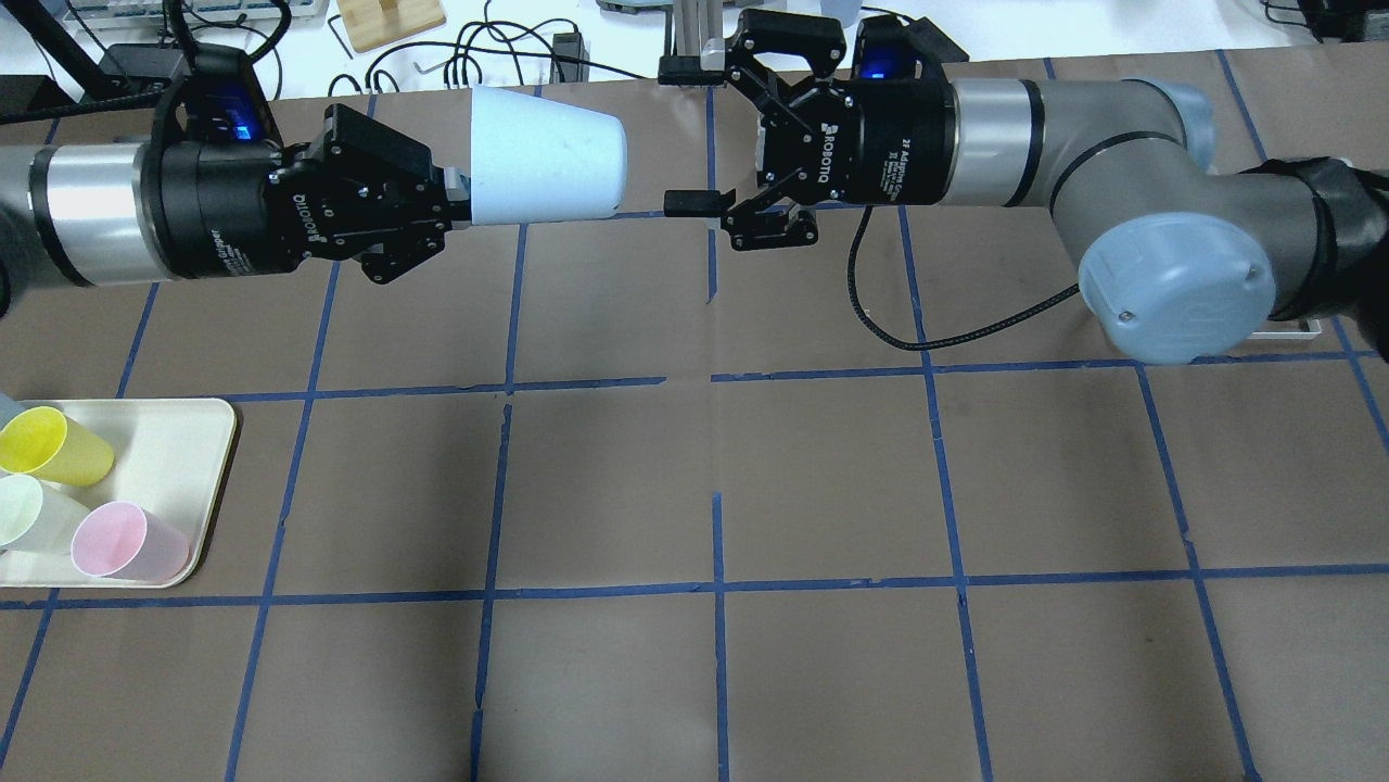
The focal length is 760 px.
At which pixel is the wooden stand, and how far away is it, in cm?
(368, 24), 126.0 cm
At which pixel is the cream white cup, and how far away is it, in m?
(35, 515), 0.779 m
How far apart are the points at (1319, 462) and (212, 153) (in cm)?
102.1
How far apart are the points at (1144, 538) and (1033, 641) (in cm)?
16.6
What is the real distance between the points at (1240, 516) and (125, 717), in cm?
116.2
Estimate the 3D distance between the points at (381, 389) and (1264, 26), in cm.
138.5
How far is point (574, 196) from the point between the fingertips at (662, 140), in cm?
7.8
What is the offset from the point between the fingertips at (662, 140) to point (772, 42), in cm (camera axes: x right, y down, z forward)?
6.3, -3.4, -5.9
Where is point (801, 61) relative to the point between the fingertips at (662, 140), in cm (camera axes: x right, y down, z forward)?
7.9, -2.6, -5.3
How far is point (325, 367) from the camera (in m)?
0.915
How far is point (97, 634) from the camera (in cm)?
80.2
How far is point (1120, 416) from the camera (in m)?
0.837
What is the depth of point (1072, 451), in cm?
82.8
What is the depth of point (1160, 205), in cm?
37.2
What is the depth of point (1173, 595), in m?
0.760
